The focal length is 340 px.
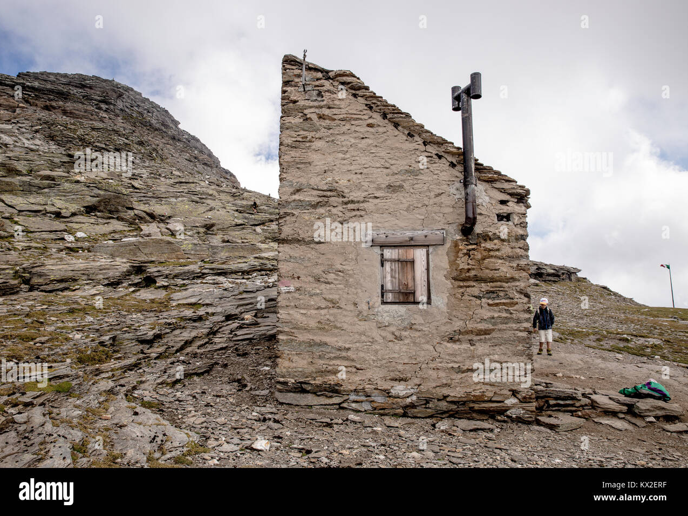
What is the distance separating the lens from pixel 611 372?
8.48 metres

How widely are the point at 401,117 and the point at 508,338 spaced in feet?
14.4

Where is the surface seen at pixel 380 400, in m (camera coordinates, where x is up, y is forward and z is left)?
(-2.41, 5.81, -0.62)

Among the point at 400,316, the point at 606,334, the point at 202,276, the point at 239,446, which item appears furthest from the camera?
the point at 606,334

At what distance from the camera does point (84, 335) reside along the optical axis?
7175 millimetres

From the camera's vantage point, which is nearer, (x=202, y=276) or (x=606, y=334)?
(x=202, y=276)

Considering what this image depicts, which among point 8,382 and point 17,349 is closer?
point 8,382

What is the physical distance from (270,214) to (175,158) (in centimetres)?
1257

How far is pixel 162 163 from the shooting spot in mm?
22826

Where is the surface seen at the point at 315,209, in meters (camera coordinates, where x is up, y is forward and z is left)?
(0.88, 6.22, 0.52)

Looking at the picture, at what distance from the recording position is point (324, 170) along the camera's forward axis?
634cm

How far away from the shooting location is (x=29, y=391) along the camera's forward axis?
16.7 ft

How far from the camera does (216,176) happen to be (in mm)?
28706

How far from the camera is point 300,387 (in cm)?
593

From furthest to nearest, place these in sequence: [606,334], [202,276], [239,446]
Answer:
[606,334], [202,276], [239,446]

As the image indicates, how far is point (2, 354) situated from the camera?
5.85 m

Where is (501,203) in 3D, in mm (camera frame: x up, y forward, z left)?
(988, 6229, -2854)

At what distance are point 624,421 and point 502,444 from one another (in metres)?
2.55

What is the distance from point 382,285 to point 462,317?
1481 mm

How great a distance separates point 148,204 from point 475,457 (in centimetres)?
1610

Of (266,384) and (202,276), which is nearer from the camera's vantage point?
(266,384)

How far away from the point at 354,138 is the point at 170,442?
18.3ft
